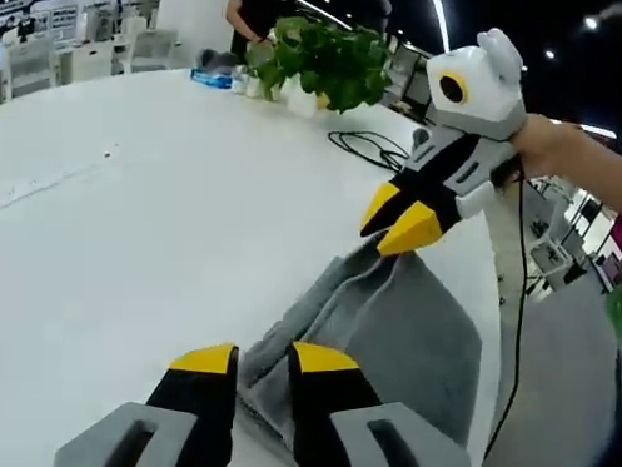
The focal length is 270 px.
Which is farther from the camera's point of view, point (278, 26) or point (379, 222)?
point (278, 26)

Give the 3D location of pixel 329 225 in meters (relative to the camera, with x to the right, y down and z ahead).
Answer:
(0.024, -0.009, 0.334)

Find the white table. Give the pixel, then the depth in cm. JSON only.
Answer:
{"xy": [70, 246], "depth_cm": 16.9}

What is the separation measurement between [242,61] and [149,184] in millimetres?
617

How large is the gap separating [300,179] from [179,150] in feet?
0.626

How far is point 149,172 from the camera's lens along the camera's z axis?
11.34 inches

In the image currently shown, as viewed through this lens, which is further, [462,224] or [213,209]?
[462,224]

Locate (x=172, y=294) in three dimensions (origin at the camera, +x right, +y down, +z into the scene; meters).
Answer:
(-0.109, 0.050, 0.187)

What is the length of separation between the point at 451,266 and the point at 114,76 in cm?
104.8

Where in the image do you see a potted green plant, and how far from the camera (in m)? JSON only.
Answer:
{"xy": [321, 51], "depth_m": 0.517}

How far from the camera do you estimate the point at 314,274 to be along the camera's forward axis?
0.262 m

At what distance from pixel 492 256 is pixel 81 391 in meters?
0.653

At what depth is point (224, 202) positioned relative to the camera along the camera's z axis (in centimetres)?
29.5

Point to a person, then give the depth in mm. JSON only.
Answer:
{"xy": [258, 1], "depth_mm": 1028}

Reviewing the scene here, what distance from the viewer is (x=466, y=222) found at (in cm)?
54.4

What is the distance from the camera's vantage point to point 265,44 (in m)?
0.583

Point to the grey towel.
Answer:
(402, 333)

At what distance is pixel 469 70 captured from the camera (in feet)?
0.467

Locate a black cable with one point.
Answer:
(377,148)

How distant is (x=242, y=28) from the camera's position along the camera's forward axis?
1.050 metres

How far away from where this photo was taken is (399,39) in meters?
4.925

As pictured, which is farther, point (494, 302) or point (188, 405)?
point (494, 302)
